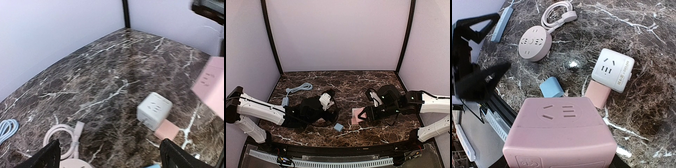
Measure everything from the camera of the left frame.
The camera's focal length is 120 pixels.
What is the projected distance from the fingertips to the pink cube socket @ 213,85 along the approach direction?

2.3 centimeters

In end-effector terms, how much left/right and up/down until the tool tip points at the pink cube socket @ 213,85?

10.8 centimeters right and 4.8 centimeters up

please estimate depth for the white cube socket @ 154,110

22.3 centimeters

